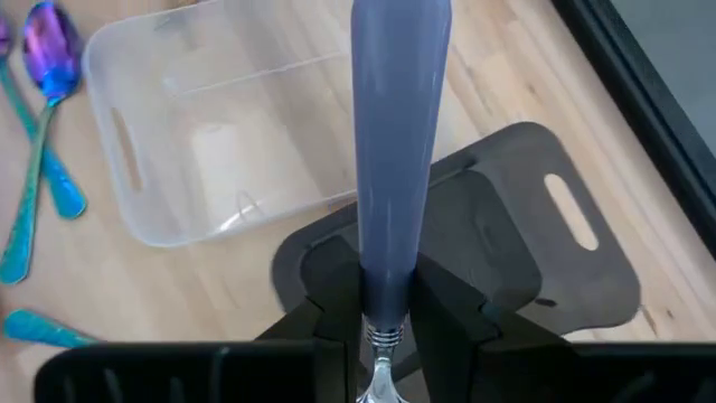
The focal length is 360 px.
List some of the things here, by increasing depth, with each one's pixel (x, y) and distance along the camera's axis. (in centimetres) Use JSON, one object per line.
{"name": "iridescent metal spoon", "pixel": [22, 325], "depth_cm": 25.2}
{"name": "iridescent metal spoon", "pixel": [52, 45], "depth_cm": 26.0}
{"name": "iridescent metal spoon", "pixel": [69, 202], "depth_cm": 26.8}
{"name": "clear plastic container", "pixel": [215, 118], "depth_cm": 29.1}
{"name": "dark gray plastic tray", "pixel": [491, 219], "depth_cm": 29.8}

